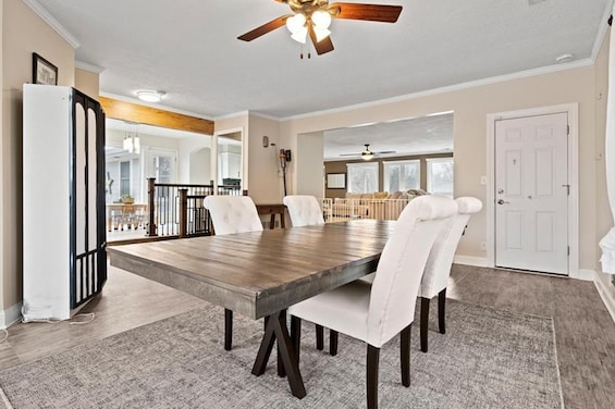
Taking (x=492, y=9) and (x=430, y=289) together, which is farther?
(x=492, y=9)

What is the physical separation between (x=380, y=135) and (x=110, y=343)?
23.6 ft

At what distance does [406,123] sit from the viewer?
269 inches

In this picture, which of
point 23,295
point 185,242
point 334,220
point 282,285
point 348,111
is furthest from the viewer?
point 334,220

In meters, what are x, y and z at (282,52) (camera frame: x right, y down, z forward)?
(-0.27, -1.65, 3.50)

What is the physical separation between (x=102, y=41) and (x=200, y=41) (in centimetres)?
100

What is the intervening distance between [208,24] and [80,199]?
1.87m

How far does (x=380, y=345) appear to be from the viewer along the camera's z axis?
1406 mm

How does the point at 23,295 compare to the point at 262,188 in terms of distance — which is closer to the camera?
the point at 23,295

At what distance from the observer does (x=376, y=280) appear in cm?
139

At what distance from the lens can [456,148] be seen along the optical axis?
4.68m

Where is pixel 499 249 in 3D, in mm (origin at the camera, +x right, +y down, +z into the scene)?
(2487, 582, 4394)

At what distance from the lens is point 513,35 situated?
3.16 metres

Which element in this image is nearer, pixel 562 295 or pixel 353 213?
pixel 562 295

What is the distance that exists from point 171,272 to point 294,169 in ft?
18.0

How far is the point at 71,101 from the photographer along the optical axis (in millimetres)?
2380

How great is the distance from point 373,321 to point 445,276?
1.13m

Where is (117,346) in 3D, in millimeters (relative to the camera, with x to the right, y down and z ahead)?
(-1202, 893, 2051)

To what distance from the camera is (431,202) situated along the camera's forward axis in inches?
52.2

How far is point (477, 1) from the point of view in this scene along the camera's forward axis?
2590 millimetres

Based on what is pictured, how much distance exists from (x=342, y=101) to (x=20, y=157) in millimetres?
4383

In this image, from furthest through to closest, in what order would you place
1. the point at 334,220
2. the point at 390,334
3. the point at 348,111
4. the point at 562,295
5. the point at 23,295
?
the point at 334,220 → the point at 348,111 → the point at 562,295 → the point at 23,295 → the point at 390,334

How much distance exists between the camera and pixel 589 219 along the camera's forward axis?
383 cm
